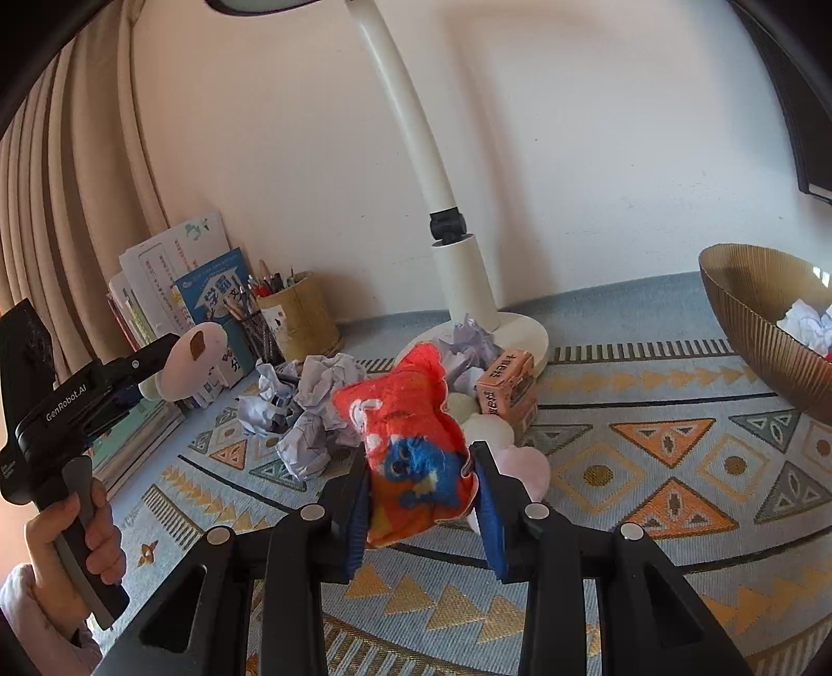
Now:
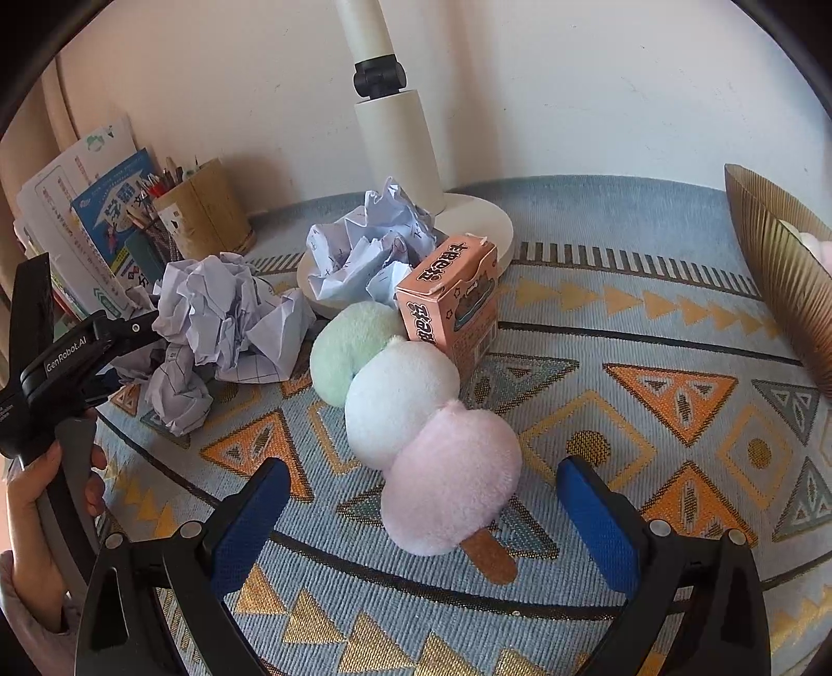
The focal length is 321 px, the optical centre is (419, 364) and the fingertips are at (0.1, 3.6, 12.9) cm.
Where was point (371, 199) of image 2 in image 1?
[456, 327]
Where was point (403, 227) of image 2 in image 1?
[476, 344]
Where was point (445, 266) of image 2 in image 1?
[504, 369]
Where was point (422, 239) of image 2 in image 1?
[488, 352]
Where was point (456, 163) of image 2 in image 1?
[505, 285]
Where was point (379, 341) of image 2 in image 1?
[464, 416]
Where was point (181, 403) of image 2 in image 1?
[310, 455]
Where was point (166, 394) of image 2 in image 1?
[301, 447]
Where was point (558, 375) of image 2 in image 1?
[578, 434]
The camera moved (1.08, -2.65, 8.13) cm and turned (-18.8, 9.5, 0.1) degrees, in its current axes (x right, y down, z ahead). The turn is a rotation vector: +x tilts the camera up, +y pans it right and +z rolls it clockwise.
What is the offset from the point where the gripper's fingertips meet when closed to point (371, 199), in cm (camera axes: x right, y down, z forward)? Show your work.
Same point in image 1: (456, 327)
Lens distortion: too large to triangulate
Depth ≈ 12.7 cm
Right of the camera ≈ -2.1 cm
Down from the camera ≈ -7.3 cm
From the fingertips = (right, down, depth) − fingertips = (-2.1, -7.3, 12.7) − (0.1, 3.6, 12.9) = (-2.2, -10.9, -0.2) cm
Between the fingers? no
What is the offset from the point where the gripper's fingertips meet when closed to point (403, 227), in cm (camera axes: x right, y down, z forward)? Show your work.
Same point in image 1: (476, 344)
Lens distortion: small
Corrected for the turn = (476, 344) rotated by (18.8, -9.5, -0.1) degrees = (424, 233)
Shift in x = 424 − 403 = 21 px
Pixels from centre = 424 − 419 = 5 px
Depth = (focal length × move right − pixels from centre × move ahead) / shift = (321 × 1.08 − 5 × 8.13) / 21 = (346.68 − 40.65) / 21 = 306.03 / 21 = 14.6 cm
Right of the camera ≈ -0.8 cm
Down from the camera ≈ -6.7 cm
From the fingertips = (right, down, depth) − fingertips = (-0.8, -6.7, 14.6) − (0.1, 3.6, 12.9) = (-0.9, -10.3, 1.7) cm
Between the fingers? no
